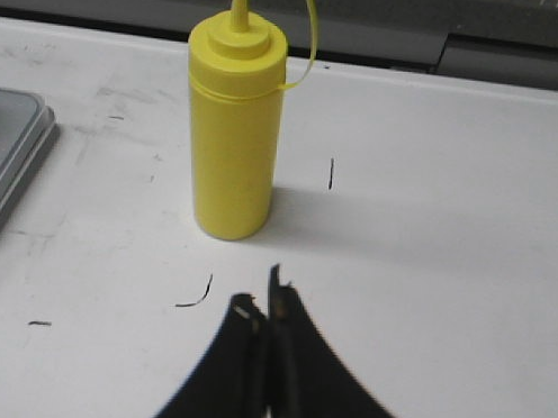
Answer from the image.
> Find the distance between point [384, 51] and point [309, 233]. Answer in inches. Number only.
9.9
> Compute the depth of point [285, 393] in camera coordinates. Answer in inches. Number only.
3.1
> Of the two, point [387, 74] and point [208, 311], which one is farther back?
point [387, 74]
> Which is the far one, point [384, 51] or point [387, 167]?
point [384, 51]
